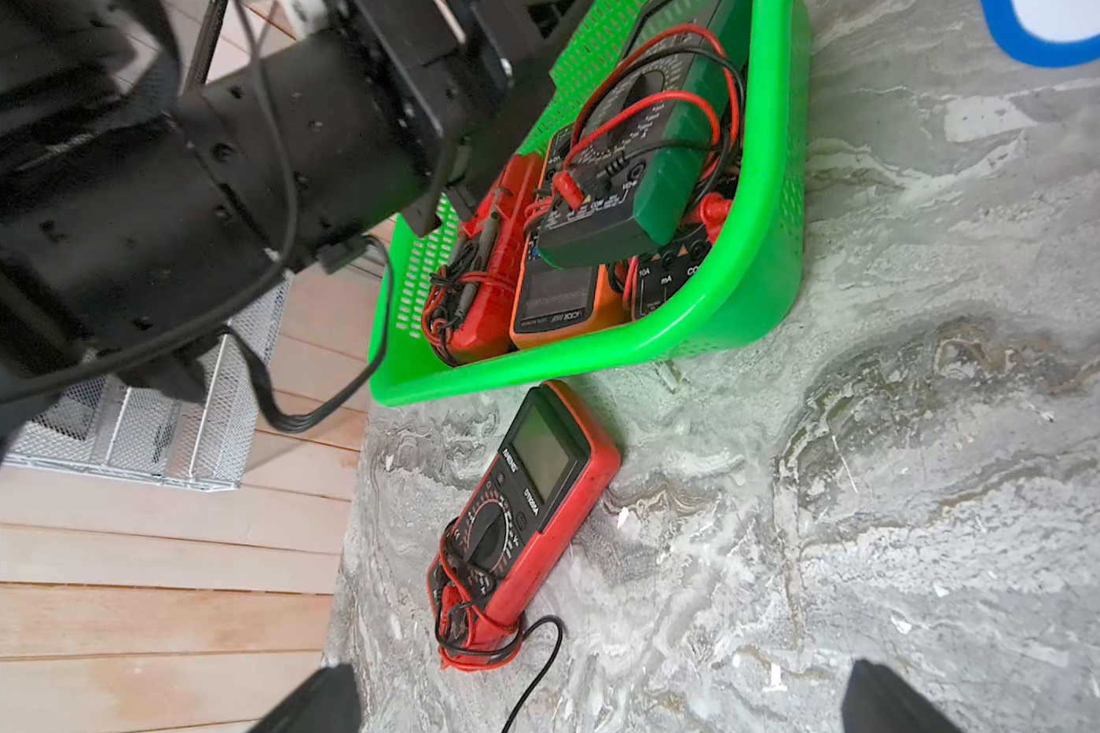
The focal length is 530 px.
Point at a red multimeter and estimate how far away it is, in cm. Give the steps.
Position in the image: (554, 464)
Opposite edges: (443, 660), (583, 404)
Apparent size = √((583 − 443)² + (660 − 404)²) = 292 px
Physical size ≈ 18.9 cm
Depth = focal length × physical size ÷ apparent size = 530 × 18.9 ÷ 292 = 34.3 cm
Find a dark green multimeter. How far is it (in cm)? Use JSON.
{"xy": [628, 218], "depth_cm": 22.0}
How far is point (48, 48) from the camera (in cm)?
13.1
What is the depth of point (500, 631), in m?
0.35
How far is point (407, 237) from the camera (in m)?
0.47
